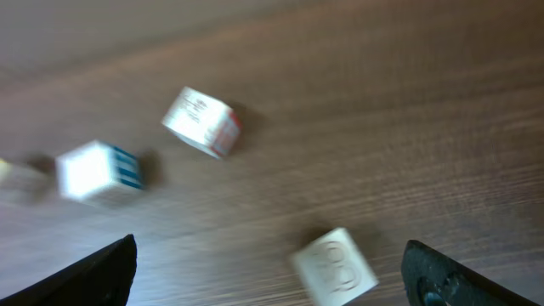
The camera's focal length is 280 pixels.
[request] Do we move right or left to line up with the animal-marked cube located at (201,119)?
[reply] left
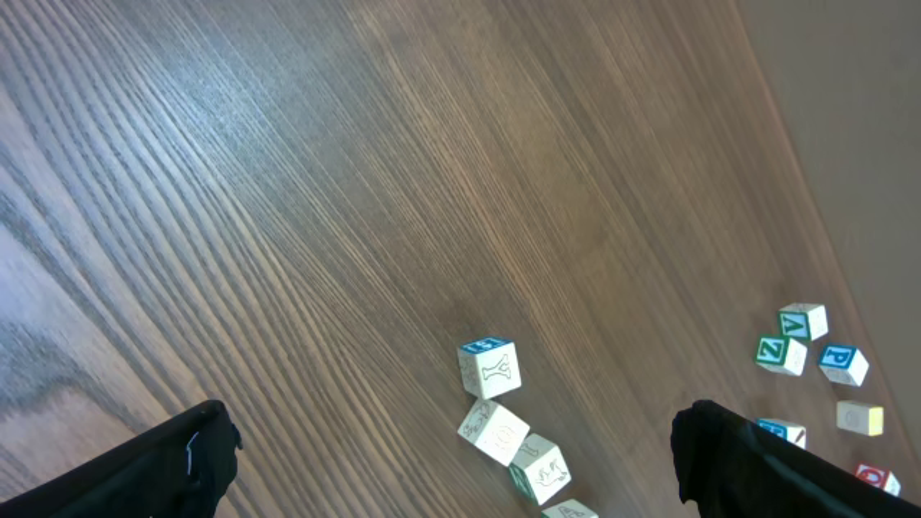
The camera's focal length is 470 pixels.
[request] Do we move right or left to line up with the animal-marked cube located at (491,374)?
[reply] right
